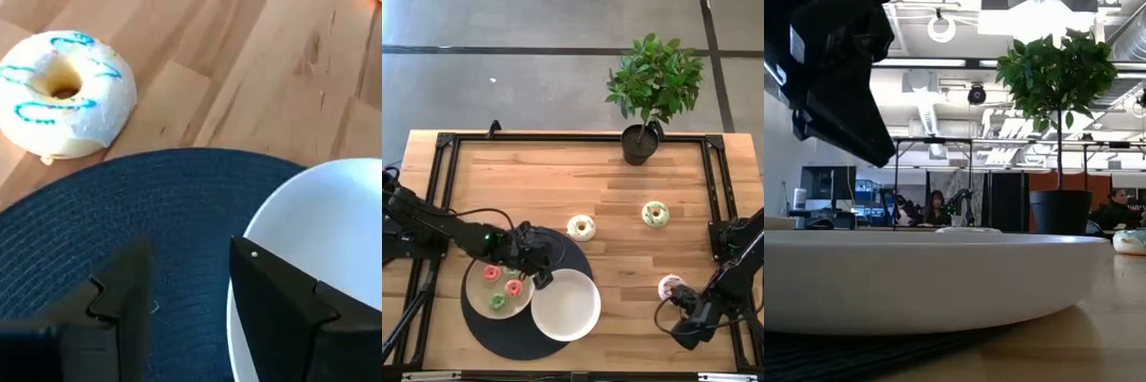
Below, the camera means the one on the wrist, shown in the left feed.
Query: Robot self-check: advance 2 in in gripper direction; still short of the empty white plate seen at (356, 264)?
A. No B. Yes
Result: B
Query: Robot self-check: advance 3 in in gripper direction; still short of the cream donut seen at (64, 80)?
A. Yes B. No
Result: A
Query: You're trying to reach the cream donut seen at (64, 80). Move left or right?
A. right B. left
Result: B
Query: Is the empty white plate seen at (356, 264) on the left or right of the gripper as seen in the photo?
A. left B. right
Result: B
